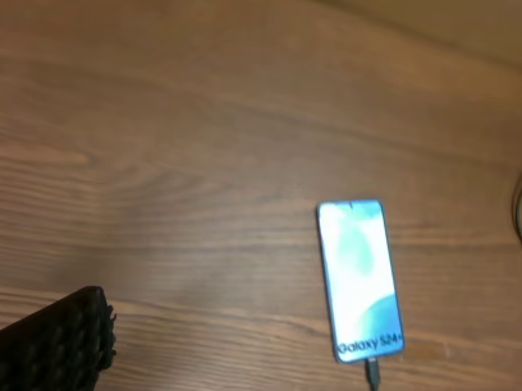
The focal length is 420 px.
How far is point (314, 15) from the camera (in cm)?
51.5
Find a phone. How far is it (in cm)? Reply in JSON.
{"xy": [363, 303], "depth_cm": 42.4}
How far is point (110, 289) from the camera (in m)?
0.361
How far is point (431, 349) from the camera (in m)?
0.443
